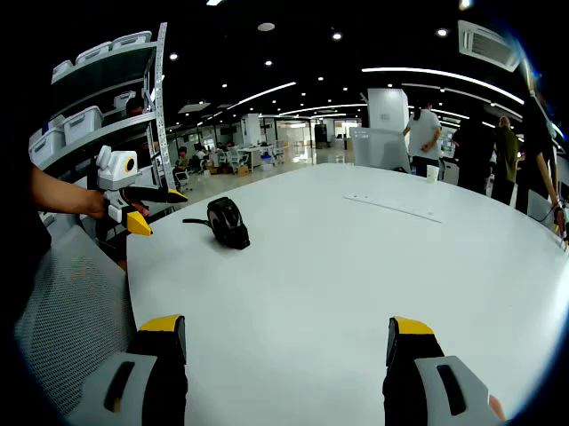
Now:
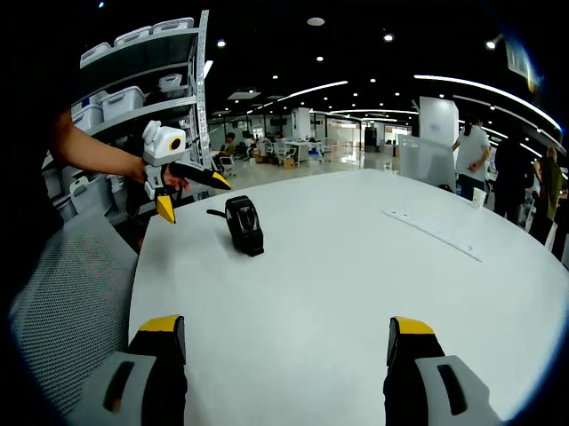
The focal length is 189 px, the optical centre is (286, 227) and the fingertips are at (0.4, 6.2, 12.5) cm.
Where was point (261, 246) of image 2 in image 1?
[247, 239]
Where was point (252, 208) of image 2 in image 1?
[235, 206]
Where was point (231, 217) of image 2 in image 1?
[216, 217]
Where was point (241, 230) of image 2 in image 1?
[228, 227]
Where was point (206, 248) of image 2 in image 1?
[193, 250]
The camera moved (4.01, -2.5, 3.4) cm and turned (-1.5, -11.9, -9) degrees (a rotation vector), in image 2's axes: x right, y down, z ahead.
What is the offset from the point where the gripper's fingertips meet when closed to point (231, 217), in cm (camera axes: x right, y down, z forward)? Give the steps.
In image 1: (216, 217)
Lens distortion: too large to triangulate
Depth by eye ≈ 31.9 cm
Right of the camera ≈ -9.6 cm
Down from the camera ≈ -1.6 cm
Offset = (right, down, depth) - fingertips = (-9.6, -1.6, 31.9) - (0.4, 6.2, 12.5) = (-10.0, -7.8, 19.4) cm
Between the fingers? no
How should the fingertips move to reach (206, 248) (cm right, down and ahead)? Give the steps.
In image 1: (193, 250)
Lens distortion: too large to triangulate
Depth by eye ≈ 33.3 cm
Right of the camera ≈ -15.1 cm
Down from the camera ≈ 4.1 cm
Offset = (right, down, depth) - fingertips = (-15.1, 4.1, 33.3) - (0.4, 6.2, 12.5) = (-15.5, -2.1, 20.8) cm
Between the fingers? no
